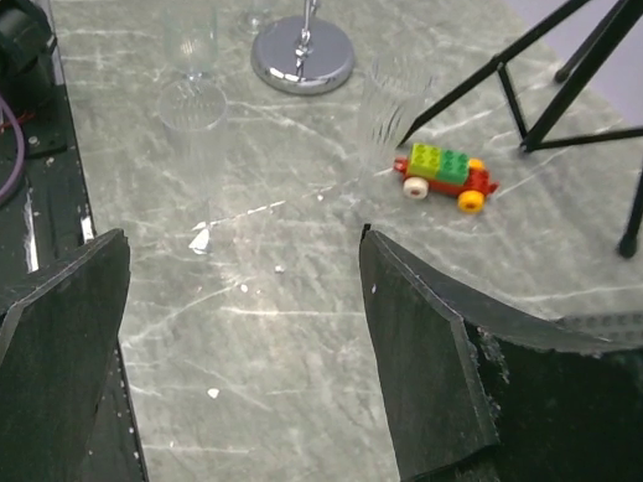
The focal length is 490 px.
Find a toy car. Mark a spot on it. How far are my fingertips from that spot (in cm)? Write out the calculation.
Where the fingertips would meet: pixel (243, 242), depth ≈ 14.9 cm
Toy car: pixel (431, 169), depth ≈ 54.8 cm
Forward = object depth - fingertip depth = 54.8 - 14.9 = 39.9 cm
Right of the fingertips ≈ 19.8 cm
Down from the fingertips ≈ -3.3 cm
Total distance = √(forward² + right² + down²) = √(39.9² + 19.8² + (-3.3)²) = 44.7 cm
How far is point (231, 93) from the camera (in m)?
0.664
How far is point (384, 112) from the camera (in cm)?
42.8
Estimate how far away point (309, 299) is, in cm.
50.4
